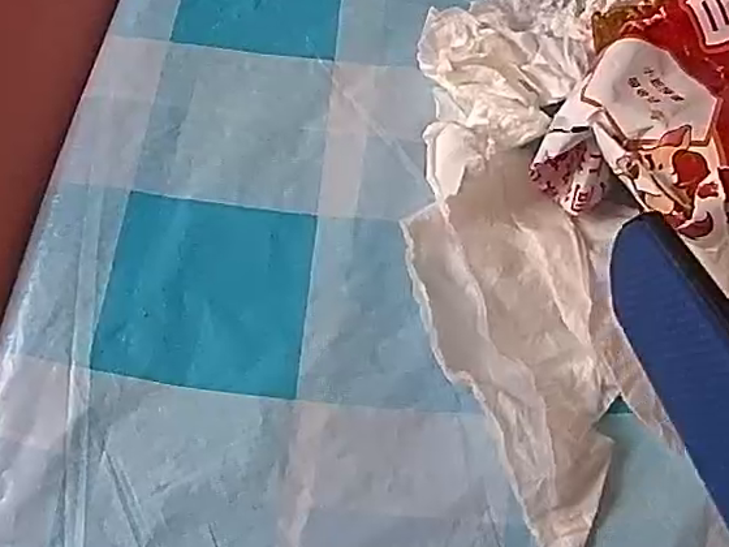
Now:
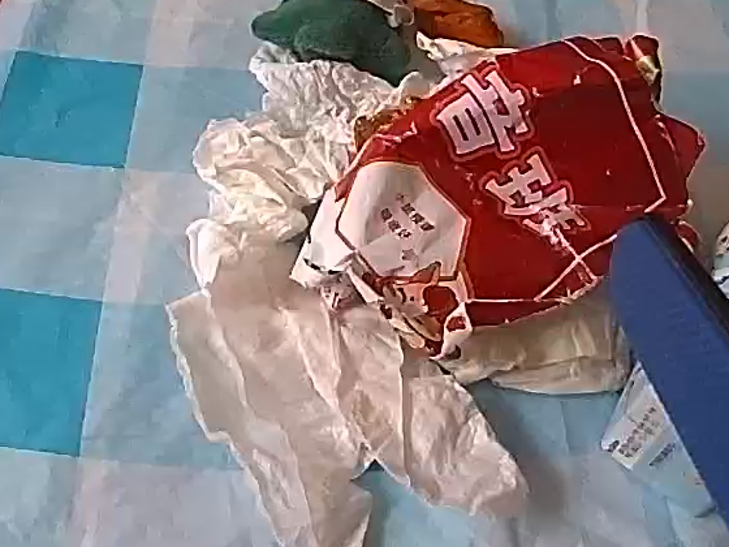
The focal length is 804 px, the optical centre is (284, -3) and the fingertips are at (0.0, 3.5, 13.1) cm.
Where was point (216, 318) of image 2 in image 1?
[456, 237]
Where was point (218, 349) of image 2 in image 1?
[456, 273]
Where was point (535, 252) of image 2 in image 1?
out of view
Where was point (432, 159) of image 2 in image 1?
[682, 46]
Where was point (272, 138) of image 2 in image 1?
[502, 31]
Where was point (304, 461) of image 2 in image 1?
[549, 404]
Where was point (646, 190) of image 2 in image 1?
out of view
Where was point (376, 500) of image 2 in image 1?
[617, 446]
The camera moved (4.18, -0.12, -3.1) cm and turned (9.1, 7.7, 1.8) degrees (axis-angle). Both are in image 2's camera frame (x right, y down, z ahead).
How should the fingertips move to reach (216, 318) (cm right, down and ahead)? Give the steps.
Same point in image 1: (456, 237)
Lens distortion: too large to triangulate
Estimated depth: about 22.6 cm
Right of the camera: about -2.0 cm
Down from the camera: about 9.6 cm
Offset = (right, down, depth) - fingertips = (-2.0, 9.6, 22.6) - (0.0, 3.5, 13.1) = (-2.0, 6.1, 9.5) cm
Between the fingers? no
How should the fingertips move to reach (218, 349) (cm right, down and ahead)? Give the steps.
Same point in image 1: (456, 273)
Lens distortion: too large to triangulate
Estimated depth: about 22.2 cm
Right of the camera: about -2.0 cm
Down from the camera: about 10.5 cm
Offset = (right, down, depth) - fingertips = (-2.0, 10.5, 22.2) - (0.0, 3.5, 13.1) = (-2.0, 7.0, 9.1) cm
Between the fingers? no
